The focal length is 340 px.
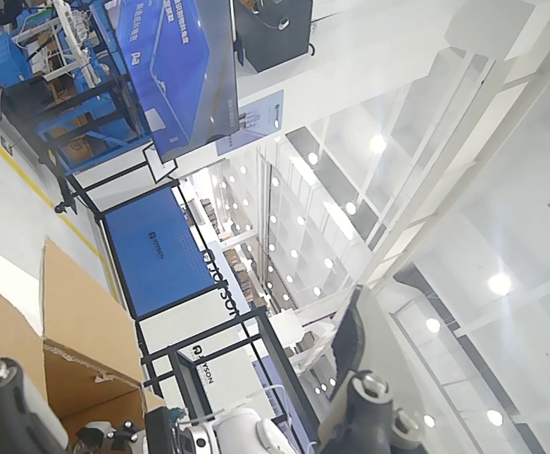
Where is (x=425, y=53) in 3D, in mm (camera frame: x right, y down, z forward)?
(1801, -2115, 4863)

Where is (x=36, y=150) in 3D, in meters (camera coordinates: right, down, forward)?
(-1.948, -0.671, 2.524)

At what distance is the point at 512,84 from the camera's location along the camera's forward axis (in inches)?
229.62

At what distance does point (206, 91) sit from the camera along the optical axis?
286.9 centimetres

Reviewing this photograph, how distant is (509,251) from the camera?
807.0cm

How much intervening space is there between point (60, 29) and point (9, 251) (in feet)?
7.748

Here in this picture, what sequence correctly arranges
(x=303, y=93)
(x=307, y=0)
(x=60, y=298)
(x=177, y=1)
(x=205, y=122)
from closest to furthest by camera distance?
(x=60, y=298)
(x=177, y=1)
(x=205, y=122)
(x=307, y=0)
(x=303, y=93)

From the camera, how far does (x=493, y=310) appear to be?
868.5cm

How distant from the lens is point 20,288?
1.718ft

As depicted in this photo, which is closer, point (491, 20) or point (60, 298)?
point (60, 298)

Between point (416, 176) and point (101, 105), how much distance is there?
664.9cm

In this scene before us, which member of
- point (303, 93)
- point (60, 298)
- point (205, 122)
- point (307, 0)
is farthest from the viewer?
point (303, 93)

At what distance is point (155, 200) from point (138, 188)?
0.853ft

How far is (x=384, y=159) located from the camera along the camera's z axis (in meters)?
8.124

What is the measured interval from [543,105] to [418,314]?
5.221 meters

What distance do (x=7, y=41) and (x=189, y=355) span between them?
325.8 cm

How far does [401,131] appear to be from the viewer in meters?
7.858

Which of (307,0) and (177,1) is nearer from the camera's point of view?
(177,1)

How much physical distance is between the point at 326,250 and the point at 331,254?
139 mm

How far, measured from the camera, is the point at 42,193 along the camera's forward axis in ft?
8.162

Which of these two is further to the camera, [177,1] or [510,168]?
[510,168]

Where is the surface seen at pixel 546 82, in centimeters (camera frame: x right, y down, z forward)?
(393.2, -208.7, 591.2)

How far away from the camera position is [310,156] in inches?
332.83
